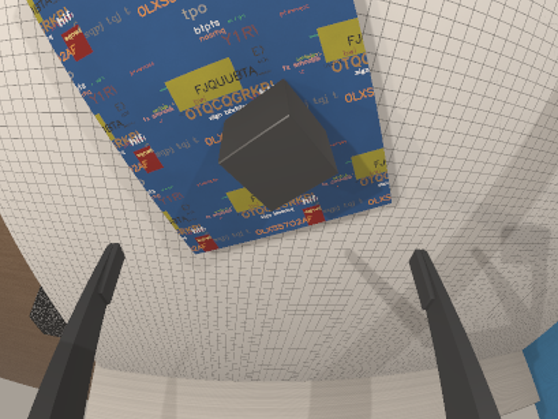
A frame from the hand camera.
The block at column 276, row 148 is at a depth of 16.3 cm.
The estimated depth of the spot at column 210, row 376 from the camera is 53.3 cm.
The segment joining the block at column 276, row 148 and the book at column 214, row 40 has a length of 6.7 cm.
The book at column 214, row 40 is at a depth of 16.4 cm.
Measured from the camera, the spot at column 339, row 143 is 21.4 cm away.
